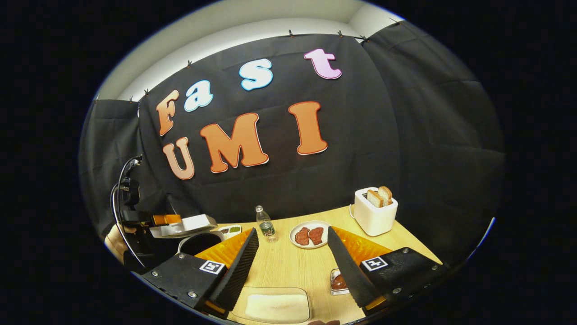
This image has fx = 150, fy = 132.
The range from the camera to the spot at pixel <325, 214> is 0.742 m.
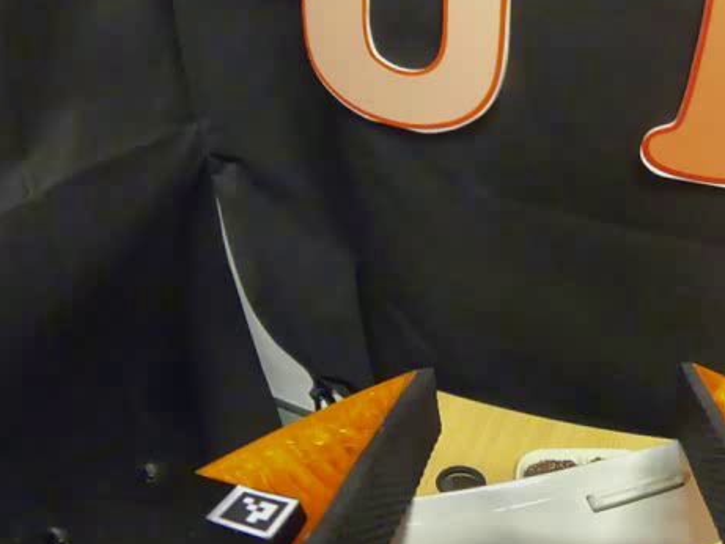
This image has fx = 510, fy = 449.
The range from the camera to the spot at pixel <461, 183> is 0.458 m.
